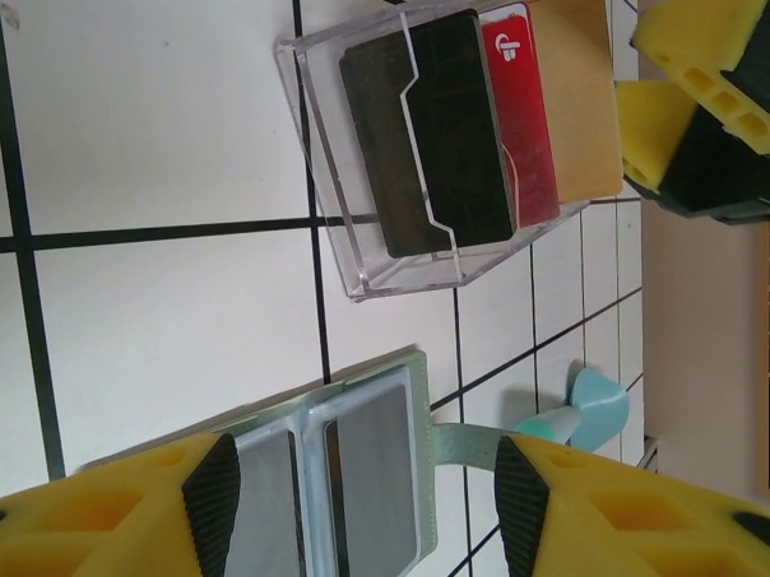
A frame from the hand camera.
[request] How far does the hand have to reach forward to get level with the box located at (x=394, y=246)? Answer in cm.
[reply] 13.4 cm
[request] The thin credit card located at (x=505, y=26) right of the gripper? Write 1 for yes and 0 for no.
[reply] 1
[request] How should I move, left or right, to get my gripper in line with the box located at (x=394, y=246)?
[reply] Right
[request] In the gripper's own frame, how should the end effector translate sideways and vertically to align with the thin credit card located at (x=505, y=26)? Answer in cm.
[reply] Right: 5.5 cm / up: 7.2 cm
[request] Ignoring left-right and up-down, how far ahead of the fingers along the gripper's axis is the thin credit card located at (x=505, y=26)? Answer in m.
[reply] 0.151 m
